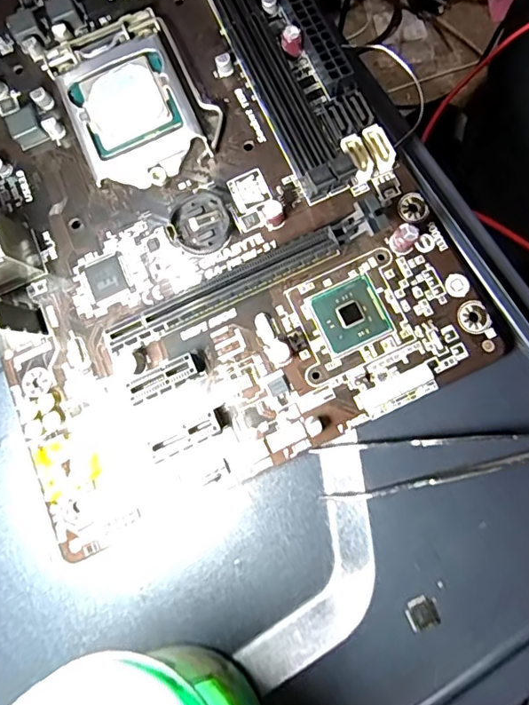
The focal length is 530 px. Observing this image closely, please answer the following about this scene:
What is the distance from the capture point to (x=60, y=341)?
20.4cm

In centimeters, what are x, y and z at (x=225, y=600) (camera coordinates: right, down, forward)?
(-1.3, 7.9, 20.1)

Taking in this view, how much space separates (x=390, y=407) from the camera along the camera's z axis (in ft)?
0.636

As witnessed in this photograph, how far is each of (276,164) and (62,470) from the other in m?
0.136

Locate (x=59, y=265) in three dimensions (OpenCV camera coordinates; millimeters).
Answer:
(-80, -35, 206)

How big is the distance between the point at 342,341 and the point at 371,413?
1.03 inches

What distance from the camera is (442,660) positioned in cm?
19.0

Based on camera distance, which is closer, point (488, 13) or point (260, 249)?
point (260, 249)

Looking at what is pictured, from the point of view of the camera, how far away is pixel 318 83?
19.9 cm

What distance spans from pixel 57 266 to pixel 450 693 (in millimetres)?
193

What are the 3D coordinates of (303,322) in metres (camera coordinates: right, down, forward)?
(0.014, -0.013, 0.198)

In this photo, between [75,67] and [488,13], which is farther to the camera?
[488,13]

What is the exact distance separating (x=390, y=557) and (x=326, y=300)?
8.7cm

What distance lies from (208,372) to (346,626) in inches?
3.62

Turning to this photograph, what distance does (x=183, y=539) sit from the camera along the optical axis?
20.0 centimetres

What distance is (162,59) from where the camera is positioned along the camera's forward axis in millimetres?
199

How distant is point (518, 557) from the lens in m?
0.193

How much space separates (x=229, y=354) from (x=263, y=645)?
0.303ft

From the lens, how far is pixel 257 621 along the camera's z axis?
0.199 meters

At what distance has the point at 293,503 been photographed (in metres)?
0.202
